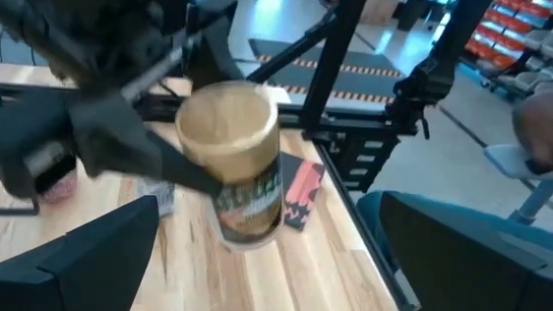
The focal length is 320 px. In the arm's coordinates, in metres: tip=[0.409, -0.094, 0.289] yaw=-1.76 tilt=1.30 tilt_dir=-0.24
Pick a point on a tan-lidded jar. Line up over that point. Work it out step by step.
Tan-lidded jar: pixel (225, 121)
Where the gripper would land: below the picture
Gap right in the picture: about -0.017 m
Gap up in the picture: about 0.088 m
Picture right, in the arm's axes = (cos(yaw), sin(yaw)) = (cos(-1.76), sin(-1.76)) = (-0.188, -0.982)
Picture up, in the arm's axes = (-sin(yaw), cos(yaw)) = (0.982, -0.188)
Move = gap right * picture right + gap up * picture up = -0.017 * (-0.188, -0.982) + 0.088 * (0.982, -0.188) = (0.090, 0.000) m
Target = tip + move = (0.409, -0.094) + (0.090, 0.000) = (0.499, -0.094) m
Length of the move = sqrt(0.090^2 + 0.000^2) = 0.090 m
Lined up before the move (within 0.02 m)? 0.090 >= 0.02, so no
